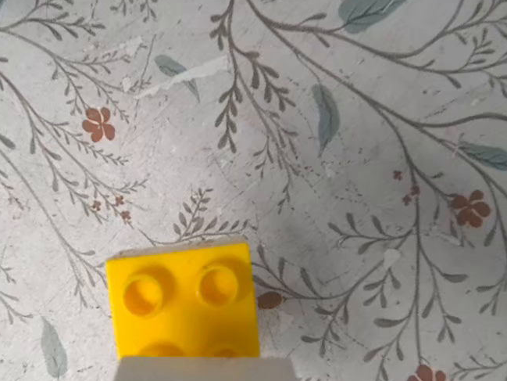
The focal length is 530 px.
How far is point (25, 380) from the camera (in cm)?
23.6
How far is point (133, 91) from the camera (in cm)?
22.3
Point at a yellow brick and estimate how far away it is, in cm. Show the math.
Pixel: (183, 296)
Endpoints: (112, 314), (255, 298)
Apparent size = sqrt((255 - 112)**2 + (314 - 298)**2) = 144 px
Actual size ~ 3.2 cm
Depth = focal length * actual size / apparent size = 530 * 3.2 / 144 = 11.8 cm
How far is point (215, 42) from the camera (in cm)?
22.1
